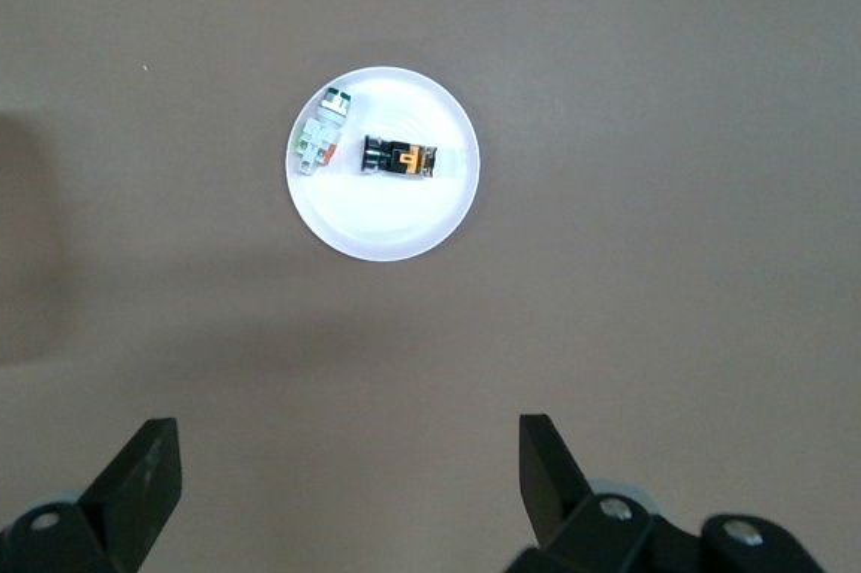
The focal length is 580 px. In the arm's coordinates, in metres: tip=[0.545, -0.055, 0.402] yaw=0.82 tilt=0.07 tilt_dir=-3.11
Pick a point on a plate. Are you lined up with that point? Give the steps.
Plate: at (379, 232)
Going straight down, the gripper lands at: (391, 250)
Error right in the picture ~ -0.011 m
Error up in the picture ~ 0.017 m
Picture right, in the arm's axes = (cos(yaw), sin(yaw)) = (cos(0.82), sin(0.82)) = (0.682, 0.731)
Picture up, in the arm's axes = (-sin(yaw), cos(yaw)) = (-0.731, 0.682)
Move = error right * picture right + error up * picture up = -0.011 * (0.682, 0.731) + 0.017 * (-0.731, 0.682) = (-0.020, 0.004) m
Goal = tip + move = (0.545, -0.055) + (-0.020, 0.004) = (0.525, -0.051) m
Distance to move = sqrt((-0.020)**2 + 0.004**2) = 0.02040 m
Lined up (within 0.02 m)? 0.02040 >= 0.02, so no
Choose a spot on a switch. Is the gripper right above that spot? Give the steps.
Switch: at (399, 158)
Going straight down, the gripper lands at: (391, 250)
Error right in the picture ~ 0.009 m
Error up in the picture ~ 0.086 m
Picture right, in the arm's axes = (cos(yaw), sin(yaw)) = (cos(0.82), sin(0.82)) = (0.682, 0.731)
Picture up, in the arm's axes = (-sin(yaw), cos(yaw)) = (-0.731, 0.682)
Move = error right * picture right + error up * picture up = 0.009 * (0.682, 0.731) + 0.086 * (-0.731, 0.682) = (-0.057, 0.065) m
Goal = tip + move = (0.545, -0.055) + (-0.057, 0.065) = (0.488, 0.010) m
Distance to move = sqrt((-0.057)**2 + 0.065**2) = 0.086 m
Lined up (within 0.02 m)? 0.086 >= 0.02, so no
